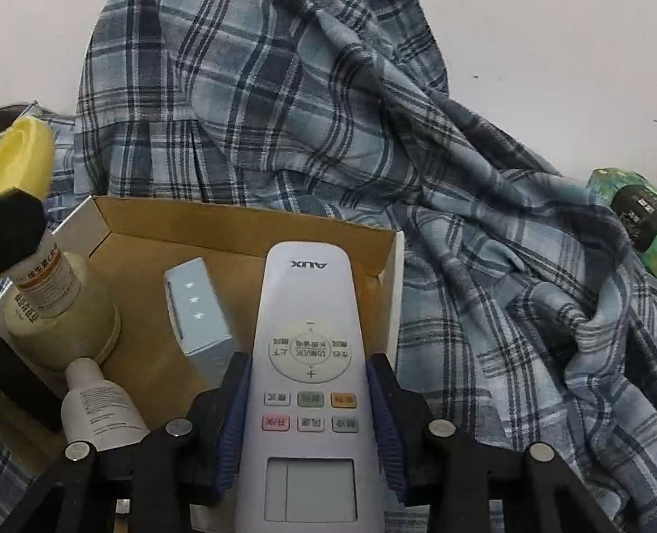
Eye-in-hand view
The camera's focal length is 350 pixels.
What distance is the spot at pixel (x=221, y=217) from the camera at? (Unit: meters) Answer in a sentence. The z-distance from the camera to the spot at pixel (x=221, y=217) is 0.215 meters.
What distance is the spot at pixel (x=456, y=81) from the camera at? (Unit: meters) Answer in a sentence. The z-distance from the camera to the spot at pixel (x=456, y=81) is 0.295 meters.
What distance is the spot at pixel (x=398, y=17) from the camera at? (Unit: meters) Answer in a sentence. The z-distance from the camera to the spot at pixel (x=398, y=17) is 0.181 meters.
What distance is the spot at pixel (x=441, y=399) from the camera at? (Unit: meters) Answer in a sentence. The z-distance from the camera to the spot at pixel (x=441, y=399) is 0.159 meters.
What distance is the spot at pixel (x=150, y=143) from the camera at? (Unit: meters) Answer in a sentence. The z-distance from the camera to the spot at pixel (x=150, y=143) is 0.214 meters.
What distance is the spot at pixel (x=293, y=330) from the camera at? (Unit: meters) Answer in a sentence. The z-distance from the camera to the spot at pixel (x=293, y=330) is 0.127 meters.
